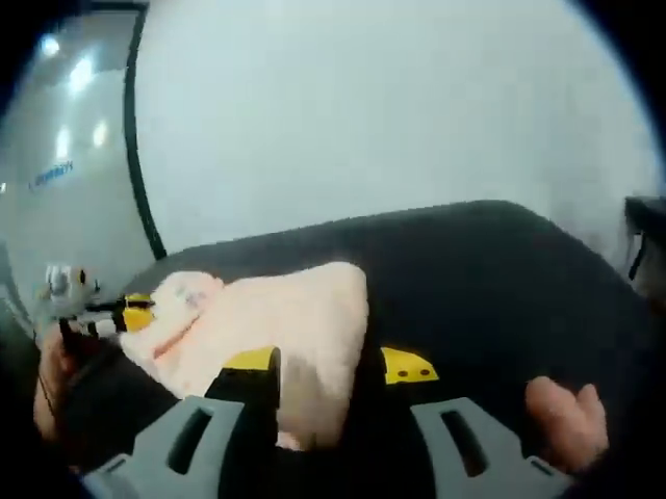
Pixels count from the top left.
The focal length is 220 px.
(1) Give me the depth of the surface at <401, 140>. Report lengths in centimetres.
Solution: around 41 centimetres
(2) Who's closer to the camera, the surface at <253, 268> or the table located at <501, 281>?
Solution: the table located at <501, 281>
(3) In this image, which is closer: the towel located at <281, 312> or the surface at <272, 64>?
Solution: the towel located at <281, 312>
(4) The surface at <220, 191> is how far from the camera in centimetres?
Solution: around 60 centimetres
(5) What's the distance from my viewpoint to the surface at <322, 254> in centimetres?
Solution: around 35 centimetres
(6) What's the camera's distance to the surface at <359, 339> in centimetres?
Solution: around 14 centimetres
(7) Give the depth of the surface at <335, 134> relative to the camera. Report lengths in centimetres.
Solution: around 45 centimetres
